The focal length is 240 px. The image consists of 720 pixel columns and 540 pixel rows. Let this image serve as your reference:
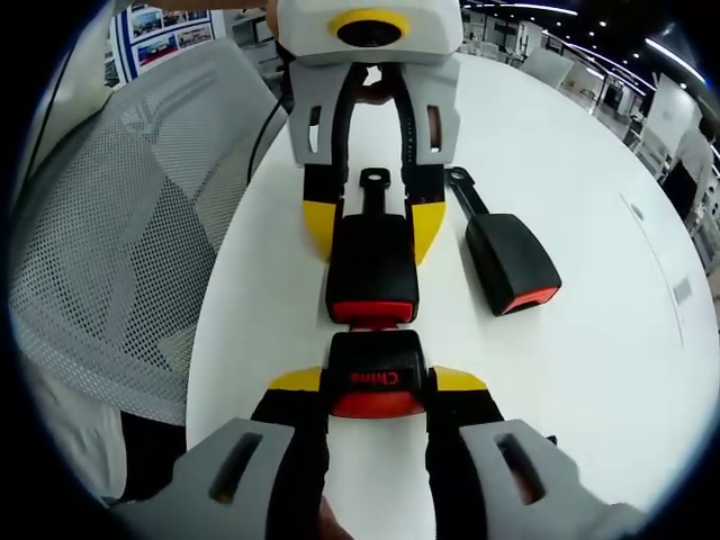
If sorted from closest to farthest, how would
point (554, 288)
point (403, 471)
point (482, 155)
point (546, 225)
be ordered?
point (403, 471), point (554, 288), point (546, 225), point (482, 155)

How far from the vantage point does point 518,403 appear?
0.108 meters

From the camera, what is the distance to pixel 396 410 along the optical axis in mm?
99

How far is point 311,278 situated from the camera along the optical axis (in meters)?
0.160

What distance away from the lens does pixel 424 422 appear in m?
0.109

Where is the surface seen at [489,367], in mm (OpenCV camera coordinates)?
(75, 60, 123)

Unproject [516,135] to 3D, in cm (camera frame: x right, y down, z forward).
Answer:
(25.7, -22.9, 30.3)

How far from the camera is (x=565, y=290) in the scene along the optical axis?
0.148m

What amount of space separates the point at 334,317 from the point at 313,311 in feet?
0.071

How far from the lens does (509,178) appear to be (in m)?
0.229

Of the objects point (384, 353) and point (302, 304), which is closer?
point (384, 353)

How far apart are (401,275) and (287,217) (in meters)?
0.118

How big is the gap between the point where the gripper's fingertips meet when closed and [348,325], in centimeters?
3.5

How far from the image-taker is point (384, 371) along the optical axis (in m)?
0.107

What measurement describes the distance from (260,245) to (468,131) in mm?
323

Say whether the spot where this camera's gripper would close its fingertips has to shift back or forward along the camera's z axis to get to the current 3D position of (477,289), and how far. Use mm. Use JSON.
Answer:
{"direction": "forward", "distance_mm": 27}

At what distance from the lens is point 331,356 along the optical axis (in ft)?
0.382

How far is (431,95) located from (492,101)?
49.5 centimetres

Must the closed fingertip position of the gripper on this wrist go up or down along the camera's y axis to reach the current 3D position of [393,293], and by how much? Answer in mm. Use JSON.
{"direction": "up", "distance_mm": 49}

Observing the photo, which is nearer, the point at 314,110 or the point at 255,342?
the point at 314,110

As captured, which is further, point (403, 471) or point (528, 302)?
point (528, 302)

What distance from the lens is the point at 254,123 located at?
27.3 cm

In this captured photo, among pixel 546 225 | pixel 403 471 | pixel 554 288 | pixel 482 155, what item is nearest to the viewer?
pixel 403 471

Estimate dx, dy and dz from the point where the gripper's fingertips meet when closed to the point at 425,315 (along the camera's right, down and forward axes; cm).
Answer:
(3.3, -3.3, 1.9)

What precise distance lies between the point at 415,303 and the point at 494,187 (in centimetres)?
17.7

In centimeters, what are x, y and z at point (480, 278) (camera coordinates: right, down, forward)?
(7.8, 0.7, 15.1)

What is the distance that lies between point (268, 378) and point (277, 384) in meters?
0.048
